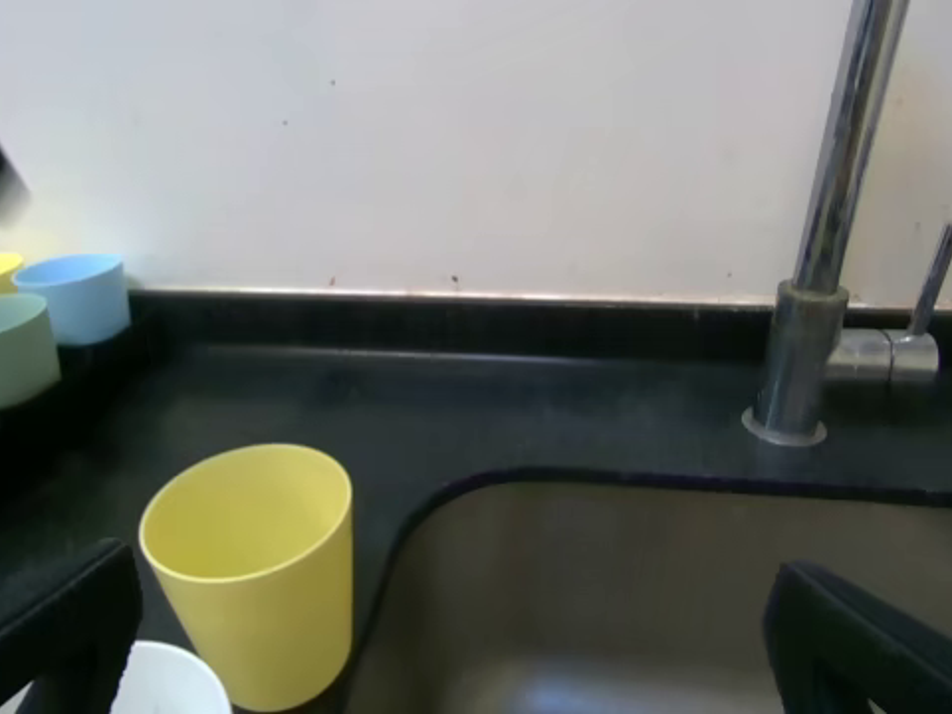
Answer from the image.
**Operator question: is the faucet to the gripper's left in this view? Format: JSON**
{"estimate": false}

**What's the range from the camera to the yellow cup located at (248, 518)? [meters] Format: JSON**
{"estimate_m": 0.270}

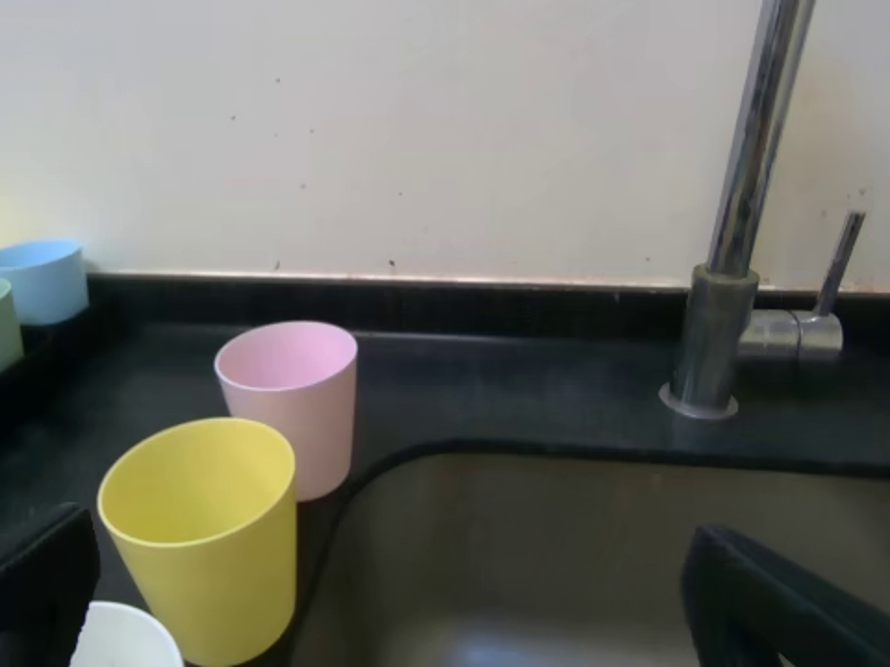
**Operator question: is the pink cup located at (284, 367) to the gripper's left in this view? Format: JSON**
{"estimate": true}

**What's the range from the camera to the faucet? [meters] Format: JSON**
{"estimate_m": 0.382}

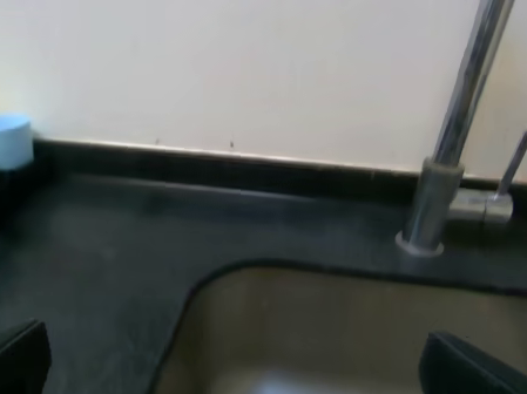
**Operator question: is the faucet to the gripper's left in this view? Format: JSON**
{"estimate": false}

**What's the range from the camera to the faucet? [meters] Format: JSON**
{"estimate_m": 0.385}

